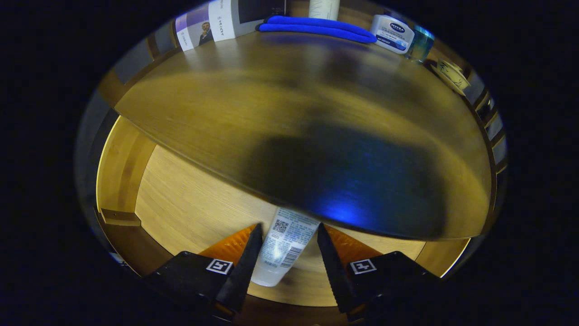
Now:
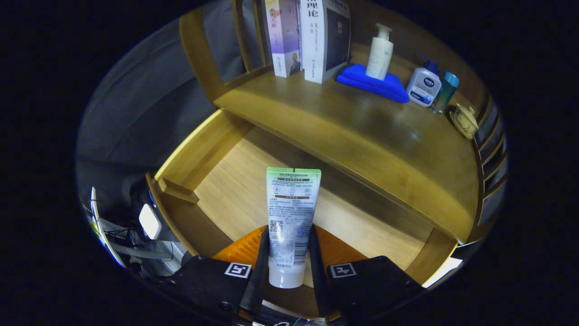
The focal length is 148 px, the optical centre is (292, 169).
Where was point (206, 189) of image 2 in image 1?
[142, 209]
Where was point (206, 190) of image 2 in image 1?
[142, 210]
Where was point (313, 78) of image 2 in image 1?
[224, 36]
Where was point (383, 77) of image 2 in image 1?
[332, 19]
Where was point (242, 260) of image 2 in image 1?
on the gripper
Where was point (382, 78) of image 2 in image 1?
[330, 19]
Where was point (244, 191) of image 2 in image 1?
[170, 206]
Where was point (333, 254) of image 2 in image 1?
on the gripper
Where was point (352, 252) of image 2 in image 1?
on the gripper
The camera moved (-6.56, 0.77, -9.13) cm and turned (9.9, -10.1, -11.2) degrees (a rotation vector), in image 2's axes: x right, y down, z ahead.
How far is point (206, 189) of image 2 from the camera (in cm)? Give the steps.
Same point in image 1: (142, 209)
Lens distortion: too large to triangulate
Estimated depth: about 26.0 cm
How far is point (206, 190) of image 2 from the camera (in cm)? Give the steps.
Same point in image 1: (142, 210)
Lens distortion: too large to triangulate
Estimated depth: about 25.9 cm
